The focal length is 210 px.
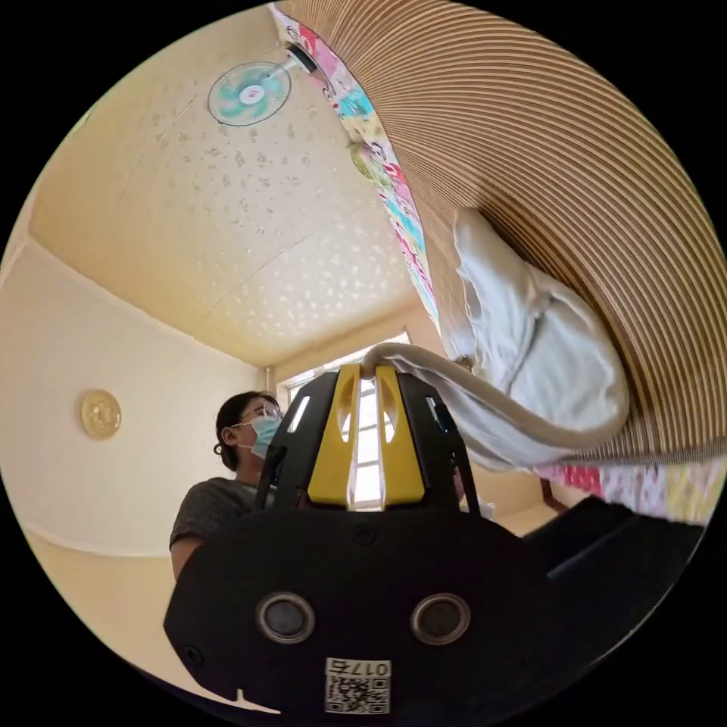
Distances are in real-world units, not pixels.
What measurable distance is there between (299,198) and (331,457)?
1556 mm

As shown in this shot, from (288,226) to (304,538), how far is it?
5.492 ft

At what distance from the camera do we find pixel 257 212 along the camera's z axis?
42.26 inches

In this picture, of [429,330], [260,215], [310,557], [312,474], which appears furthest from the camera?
[429,330]

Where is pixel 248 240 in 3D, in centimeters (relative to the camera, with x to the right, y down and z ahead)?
(-85.2, -95.6, 125.0)

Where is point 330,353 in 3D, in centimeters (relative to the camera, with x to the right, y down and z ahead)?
(-41.8, -22.3, 262.0)

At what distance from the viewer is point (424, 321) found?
218.2 centimetres

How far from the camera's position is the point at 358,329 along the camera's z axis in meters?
2.523

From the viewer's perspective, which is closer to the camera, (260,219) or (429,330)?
(260,219)

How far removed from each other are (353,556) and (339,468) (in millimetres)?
31

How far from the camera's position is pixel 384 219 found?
131.0cm

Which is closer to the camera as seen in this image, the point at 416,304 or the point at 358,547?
the point at 358,547

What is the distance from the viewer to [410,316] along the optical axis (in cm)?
226.3

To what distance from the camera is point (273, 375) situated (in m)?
3.009

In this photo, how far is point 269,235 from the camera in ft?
4.137

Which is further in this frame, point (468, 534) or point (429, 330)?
point (429, 330)

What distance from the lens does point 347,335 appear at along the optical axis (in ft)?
8.423

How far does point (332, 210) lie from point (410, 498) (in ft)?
5.279

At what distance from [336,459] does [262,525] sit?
0.033 m

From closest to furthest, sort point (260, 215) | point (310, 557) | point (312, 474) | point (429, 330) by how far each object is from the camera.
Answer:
1. point (310, 557)
2. point (312, 474)
3. point (260, 215)
4. point (429, 330)

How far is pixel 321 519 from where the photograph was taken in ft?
0.156

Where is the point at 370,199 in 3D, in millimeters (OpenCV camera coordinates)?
(44, -1137, 1143)

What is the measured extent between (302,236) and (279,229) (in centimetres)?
18.3
